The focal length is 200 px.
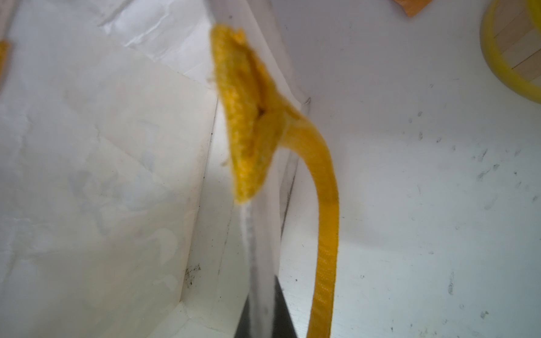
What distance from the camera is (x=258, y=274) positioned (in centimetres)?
7.8

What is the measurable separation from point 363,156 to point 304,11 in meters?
0.218

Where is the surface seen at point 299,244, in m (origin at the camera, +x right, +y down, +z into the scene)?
(0.037, 0.089, 0.262)

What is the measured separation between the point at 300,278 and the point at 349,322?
67mm

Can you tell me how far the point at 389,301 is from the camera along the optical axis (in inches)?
9.15

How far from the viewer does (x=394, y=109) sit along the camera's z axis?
25.6 cm

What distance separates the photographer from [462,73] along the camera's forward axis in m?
0.244

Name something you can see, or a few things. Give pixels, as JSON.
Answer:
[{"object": "handle", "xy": [324, 209]}]

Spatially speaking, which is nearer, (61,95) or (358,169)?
(61,95)

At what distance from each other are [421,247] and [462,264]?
3.8 cm

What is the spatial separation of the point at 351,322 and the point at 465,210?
0.167 m

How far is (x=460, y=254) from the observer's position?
223mm

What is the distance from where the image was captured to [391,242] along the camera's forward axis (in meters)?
0.239

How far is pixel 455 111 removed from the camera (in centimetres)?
24.1

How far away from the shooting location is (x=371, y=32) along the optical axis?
276 mm

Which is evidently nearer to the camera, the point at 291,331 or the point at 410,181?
the point at 291,331

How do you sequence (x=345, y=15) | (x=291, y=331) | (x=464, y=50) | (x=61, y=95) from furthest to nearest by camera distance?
(x=345, y=15), (x=464, y=50), (x=61, y=95), (x=291, y=331)

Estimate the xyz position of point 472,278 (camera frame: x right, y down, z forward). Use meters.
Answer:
(0.206, 0.104, 0.218)
